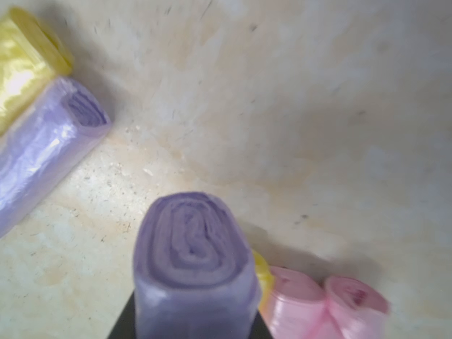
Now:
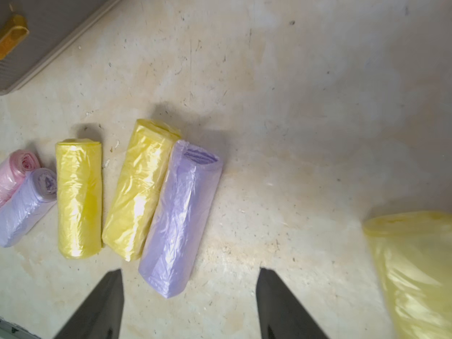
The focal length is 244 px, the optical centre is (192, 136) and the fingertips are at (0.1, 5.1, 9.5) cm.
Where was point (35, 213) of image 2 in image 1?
out of view
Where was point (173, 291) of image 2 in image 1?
out of view
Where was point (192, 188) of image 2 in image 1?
[56, 146]
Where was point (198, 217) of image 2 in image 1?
[51, 176]
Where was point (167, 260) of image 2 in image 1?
out of view
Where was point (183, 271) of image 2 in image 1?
[7, 222]
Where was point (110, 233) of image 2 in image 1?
out of view
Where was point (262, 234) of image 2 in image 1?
[118, 213]
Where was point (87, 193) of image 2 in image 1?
out of view
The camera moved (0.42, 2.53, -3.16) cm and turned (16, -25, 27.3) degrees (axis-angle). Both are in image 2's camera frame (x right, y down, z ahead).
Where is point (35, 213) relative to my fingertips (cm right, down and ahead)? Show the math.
Match in image 1: out of view, so can't triangulate
Depth by eye ≈ 24.8 cm
Right of the camera ≈ -15.9 cm
Down from the camera ≈ 7.3 cm
From the fingertips = (right, down, depth) − fingertips = (-15.9, 7.3, 24.8) − (0.1, 5.1, 9.5) = (-16.0, 2.2, 15.3) cm
Between the fingers? no
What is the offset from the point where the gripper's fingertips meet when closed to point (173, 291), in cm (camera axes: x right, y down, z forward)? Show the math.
Match in image 1: out of view, so can't triangulate
Depth by eye ≈ 17.7 cm
Right of the camera ≈ -1.4 cm
Down from the camera ≈ 10.5 cm
From the fingertips = (right, down, depth) − fingertips = (-1.4, 10.5, 17.7) − (0.1, 5.1, 9.5) = (-1.5, 5.4, 8.2) cm
Between the fingers? no
